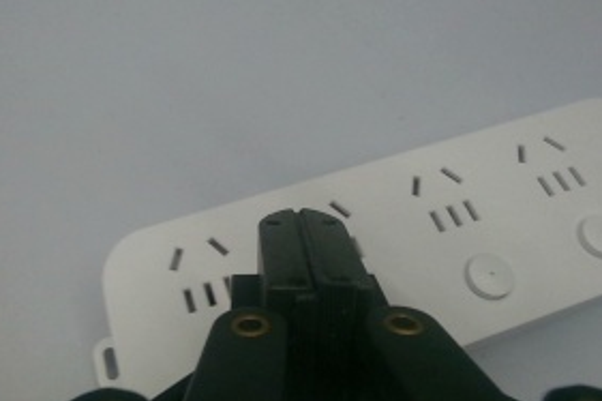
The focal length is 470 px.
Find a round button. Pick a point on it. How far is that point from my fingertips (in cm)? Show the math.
Where the fingertips would meet: pixel (282, 245), depth ≈ 11.2 cm
Round button: pixel (491, 277), depth ≈ 14.2 cm
Forward = object depth - fingertip depth = 14.2 - 11.2 = 3.0 cm
Right of the fingertips ≈ 6.7 cm
Down from the fingertips ≈ 1.2 cm
Straight-line distance = √(forward² + right² + down²) = √(3.0² + 6.7² + 1.2²) = 7.4 cm
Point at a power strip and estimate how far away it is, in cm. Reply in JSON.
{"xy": [515, 219], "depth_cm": 15.2}
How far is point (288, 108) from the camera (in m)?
0.212
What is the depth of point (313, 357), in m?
0.078
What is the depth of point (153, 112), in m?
0.210
